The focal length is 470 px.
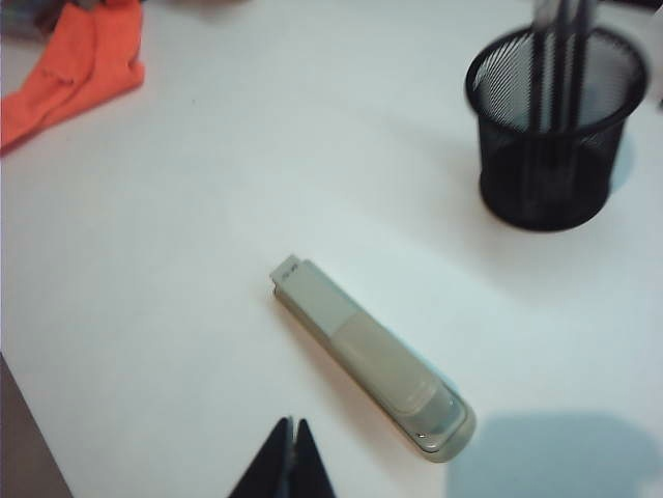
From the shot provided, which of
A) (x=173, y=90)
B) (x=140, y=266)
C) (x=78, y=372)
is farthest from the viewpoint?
(x=173, y=90)

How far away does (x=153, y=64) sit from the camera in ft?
1.862

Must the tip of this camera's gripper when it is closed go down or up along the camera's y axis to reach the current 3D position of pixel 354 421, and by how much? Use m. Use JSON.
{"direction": "down", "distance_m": 0.067}

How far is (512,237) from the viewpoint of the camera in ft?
1.020

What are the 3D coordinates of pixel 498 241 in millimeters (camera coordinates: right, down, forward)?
(107, -4, 313)

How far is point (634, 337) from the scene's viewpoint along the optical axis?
258 millimetres

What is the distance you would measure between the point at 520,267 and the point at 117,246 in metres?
0.339

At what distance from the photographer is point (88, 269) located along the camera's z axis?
0.424 metres

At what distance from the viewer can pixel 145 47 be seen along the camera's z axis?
0.595 metres

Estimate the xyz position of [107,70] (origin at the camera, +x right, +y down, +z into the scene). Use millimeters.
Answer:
(-266, -205, 547)

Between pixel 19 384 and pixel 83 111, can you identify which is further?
pixel 83 111

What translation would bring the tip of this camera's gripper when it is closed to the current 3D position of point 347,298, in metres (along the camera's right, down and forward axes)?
(0.015, -0.007, 0.185)

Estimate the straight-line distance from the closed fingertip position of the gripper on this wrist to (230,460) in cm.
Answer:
22.9

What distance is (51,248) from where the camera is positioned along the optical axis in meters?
0.455

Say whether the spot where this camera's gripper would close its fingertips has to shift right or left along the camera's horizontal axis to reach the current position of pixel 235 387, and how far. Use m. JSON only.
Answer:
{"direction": "left", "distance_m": 0.060}

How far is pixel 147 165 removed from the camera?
0.472 m

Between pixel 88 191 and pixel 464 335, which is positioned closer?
pixel 464 335

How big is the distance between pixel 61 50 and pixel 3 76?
13.9 cm

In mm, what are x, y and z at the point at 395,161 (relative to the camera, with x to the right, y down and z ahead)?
(46, -69, 375)

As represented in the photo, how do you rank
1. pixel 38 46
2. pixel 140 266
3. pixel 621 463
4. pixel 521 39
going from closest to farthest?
1. pixel 621 463
2. pixel 521 39
3. pixel 140 266
4. pixel 38 46

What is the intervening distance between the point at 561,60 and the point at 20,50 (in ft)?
2.413

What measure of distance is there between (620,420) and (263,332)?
0.219 m

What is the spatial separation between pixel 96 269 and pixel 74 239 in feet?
0.181

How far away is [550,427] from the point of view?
0.818ft

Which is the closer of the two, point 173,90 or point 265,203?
point 265,203

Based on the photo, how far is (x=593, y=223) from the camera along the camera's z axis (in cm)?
29.9

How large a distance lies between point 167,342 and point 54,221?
21.8 cm
